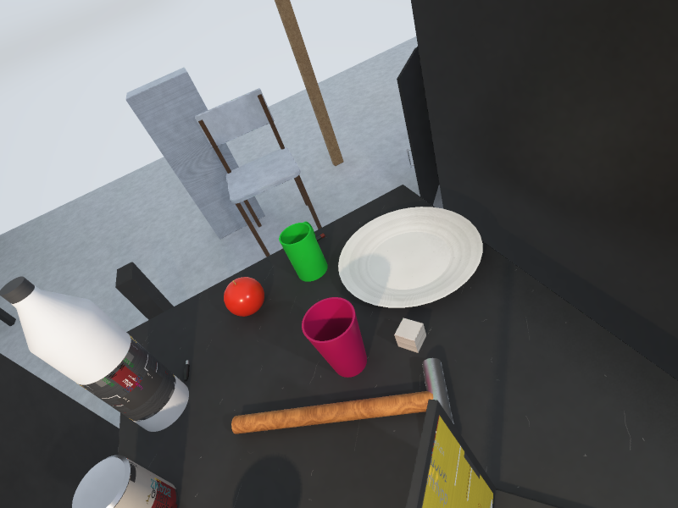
1. I'd like to know the distance between the bottle near <97, 355> and the cup near <331, 326>.
12.6 in
2. Which is closer: the bottle near <97, 355>, the plate near <410, 256>?
the bottle
3. I need the depth offset of the surface at <130, 304> relative to the cup near <331, 326>, please.
76.7 in
